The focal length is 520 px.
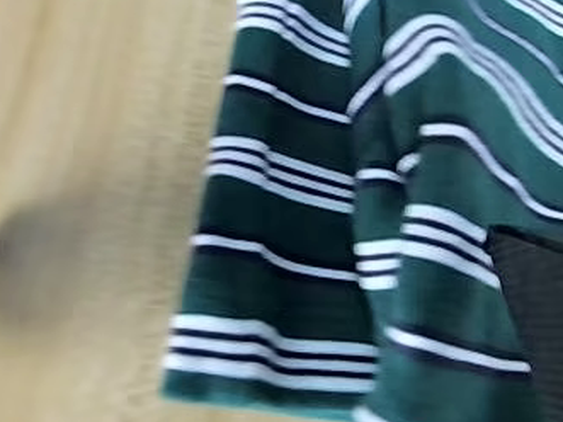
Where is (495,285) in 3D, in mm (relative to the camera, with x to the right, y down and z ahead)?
(42, 15, 114)

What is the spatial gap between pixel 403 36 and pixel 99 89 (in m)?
0.069

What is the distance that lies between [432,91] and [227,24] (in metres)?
0.049

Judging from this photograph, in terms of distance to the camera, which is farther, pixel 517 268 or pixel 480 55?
pixel 480 55

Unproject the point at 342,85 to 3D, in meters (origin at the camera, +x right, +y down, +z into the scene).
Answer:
(0.014, -0.029, 0.125)

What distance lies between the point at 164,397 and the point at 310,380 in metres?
0.028

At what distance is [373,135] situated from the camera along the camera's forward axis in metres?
0.120

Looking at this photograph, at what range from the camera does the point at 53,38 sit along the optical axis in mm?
110

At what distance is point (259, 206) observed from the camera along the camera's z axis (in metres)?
0.109

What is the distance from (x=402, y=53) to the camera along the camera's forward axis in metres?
0.120

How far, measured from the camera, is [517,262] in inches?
3.72

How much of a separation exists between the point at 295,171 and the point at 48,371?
64 millimetres

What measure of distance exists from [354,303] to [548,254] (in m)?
0.036

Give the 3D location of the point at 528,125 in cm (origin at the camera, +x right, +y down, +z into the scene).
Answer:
(6.1, -2.2, 14.4)

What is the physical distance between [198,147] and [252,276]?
31 millimetres

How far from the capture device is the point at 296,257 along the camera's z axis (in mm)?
109

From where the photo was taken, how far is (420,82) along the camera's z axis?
0.388 feet

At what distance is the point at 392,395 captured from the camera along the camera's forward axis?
0.342 ft

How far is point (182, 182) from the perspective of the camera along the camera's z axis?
0.360 ft

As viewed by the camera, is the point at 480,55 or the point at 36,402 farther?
the point at 480,55
